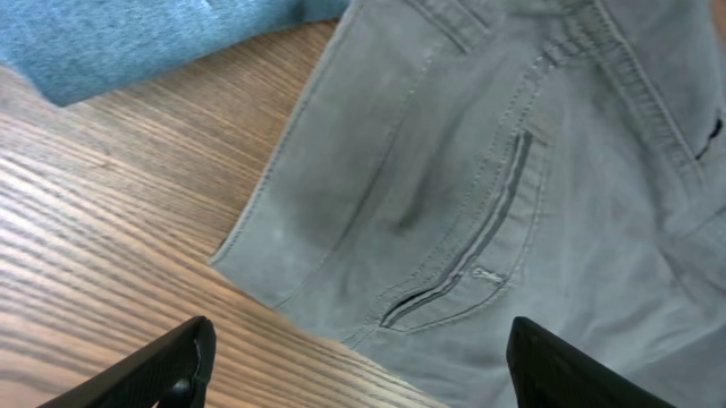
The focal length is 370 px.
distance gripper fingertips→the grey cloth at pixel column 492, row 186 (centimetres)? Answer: 15.5 centimetres
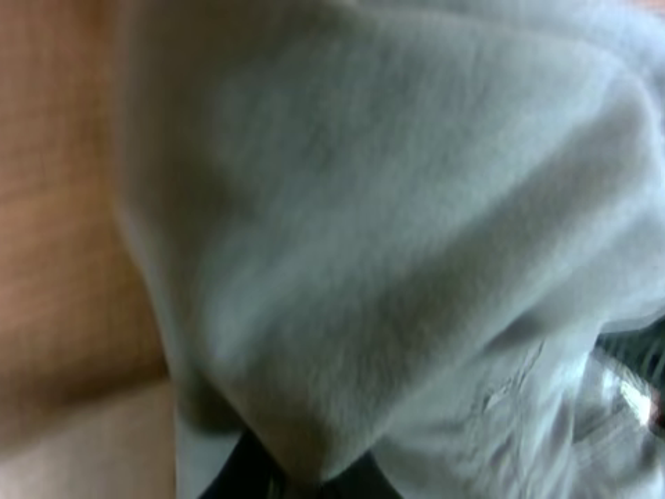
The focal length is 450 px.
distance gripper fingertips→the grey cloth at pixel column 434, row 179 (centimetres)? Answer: 7.0 centimetres
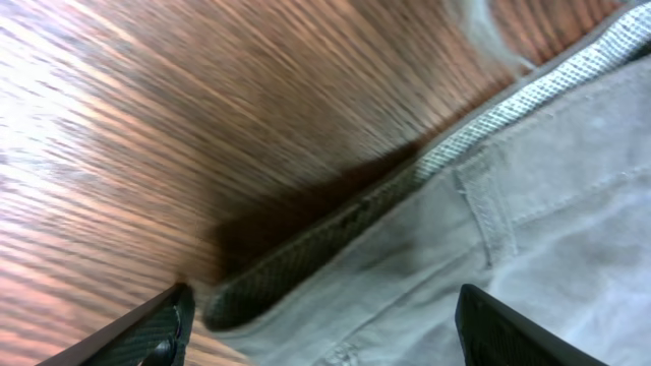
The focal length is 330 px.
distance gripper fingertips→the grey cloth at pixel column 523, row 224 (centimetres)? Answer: 8.7 centimetres
